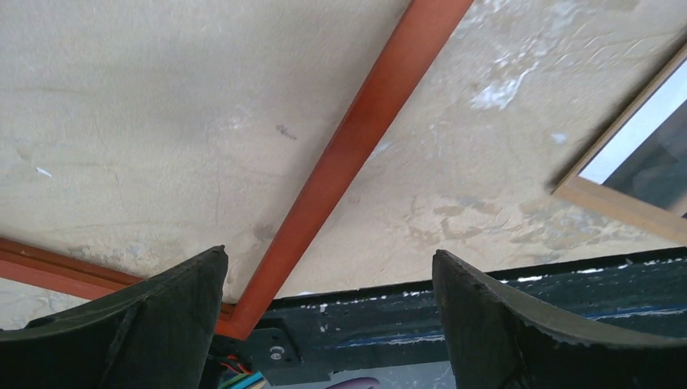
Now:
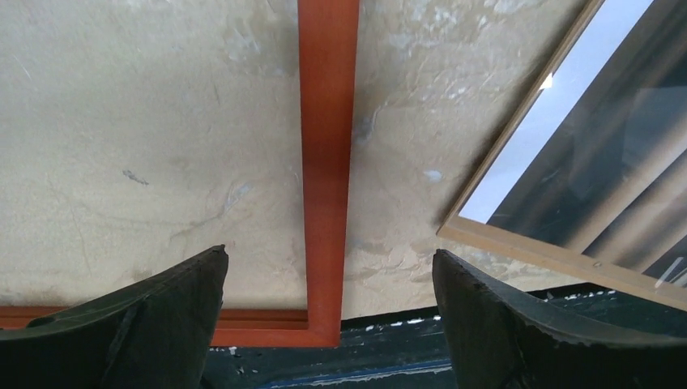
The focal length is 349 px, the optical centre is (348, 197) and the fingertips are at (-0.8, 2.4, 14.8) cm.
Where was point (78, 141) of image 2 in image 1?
[244, 95]
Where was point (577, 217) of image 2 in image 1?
out of view
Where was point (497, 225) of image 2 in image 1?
[611, 186]
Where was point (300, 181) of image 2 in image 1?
[436, 140]
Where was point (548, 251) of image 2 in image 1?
[652, 213]
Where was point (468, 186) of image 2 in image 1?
[592, 149]
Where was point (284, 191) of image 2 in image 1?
[420, 149]
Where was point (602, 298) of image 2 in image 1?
[679, 265]
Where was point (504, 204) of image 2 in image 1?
[622, 166]
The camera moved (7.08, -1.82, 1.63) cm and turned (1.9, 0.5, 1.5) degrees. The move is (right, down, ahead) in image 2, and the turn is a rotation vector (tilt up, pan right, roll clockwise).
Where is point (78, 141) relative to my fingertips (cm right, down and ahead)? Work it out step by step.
Same point in image 1: (244, 95)
Lens distortion: small
Corrected for the turn = (244, 95) rotated by (-1.9, -0.5, -1.5) degrees = (239, 110)
Disparity in x = 239 - 78 = 161 px
Pixels from centre = 239 - 348 = -109 px
Depth = (focal length * move right - pixels from centre * move ahead) / disparity = (349 * 7.08 - (-109) * 1.63) / 161 = (2470.92 - (-177.67)) / 161 = 2648.59 / 161 = 16.5 cm
Right of the camera ≈ -13.0 cm
Down from the camera ≈ -2.7 cm
From the fingertips = (right, down, depth) - fingertips = (-13.0, -2.7, 16.5) - (-0.8, 2.4, 14.8) = (-12.2, -5.1, 1.7) cm
Between the fingers? no
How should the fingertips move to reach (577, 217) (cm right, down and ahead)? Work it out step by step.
Same point in image 1: out of view, so can't triangulate
Depth ≈ 18.1 cm
Right of the camera = (x - centre x) * depth / focal length = (577 - 348) * 18.1 / 349 = 11.9 cm
Down from the camera = (y - centre y) * depth / focal length = (217 - 197) * 18.1 / 349 = 1.0 cm
From the fingertips = (right, down, depth) - fingertips = (11.9, 1.0, 18.1) - (-0.8, 2.4, 14.8) = (12.7, -1.4, 3.3) cm
Between the fingers? no
